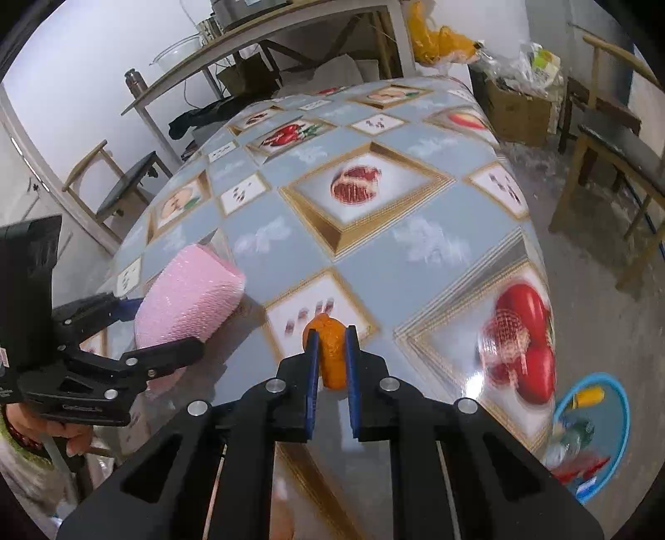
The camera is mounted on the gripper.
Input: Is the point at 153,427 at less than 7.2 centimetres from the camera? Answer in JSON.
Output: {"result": false}
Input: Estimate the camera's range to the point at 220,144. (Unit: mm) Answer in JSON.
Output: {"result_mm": 453}
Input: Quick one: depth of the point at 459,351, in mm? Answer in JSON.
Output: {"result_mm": 127}
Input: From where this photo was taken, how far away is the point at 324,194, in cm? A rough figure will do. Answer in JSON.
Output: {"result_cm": 24}
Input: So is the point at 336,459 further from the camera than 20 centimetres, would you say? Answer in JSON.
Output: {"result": false}
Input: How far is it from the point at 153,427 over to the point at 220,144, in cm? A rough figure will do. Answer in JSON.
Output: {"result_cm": 51}
